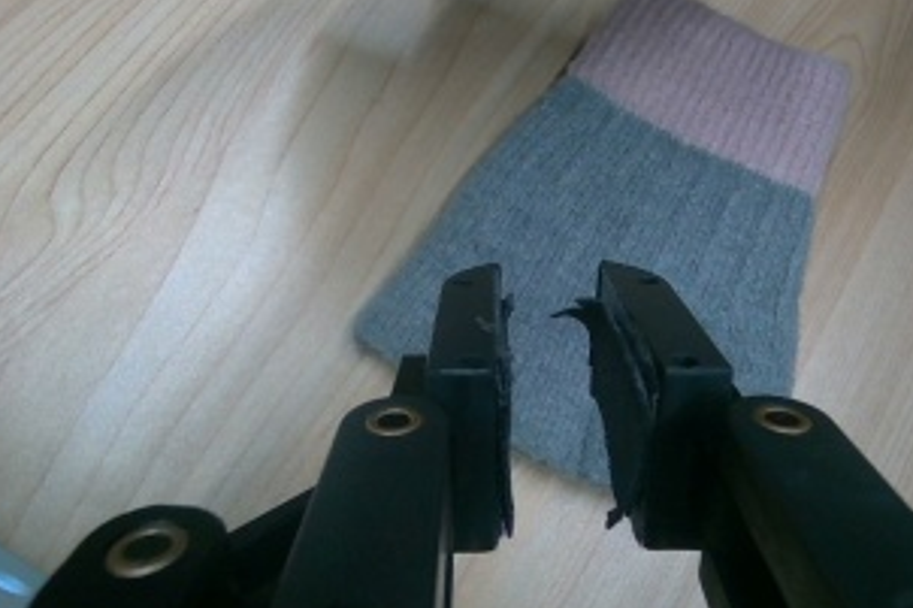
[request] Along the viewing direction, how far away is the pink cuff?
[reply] 215 mm
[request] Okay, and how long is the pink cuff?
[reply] 88 mm
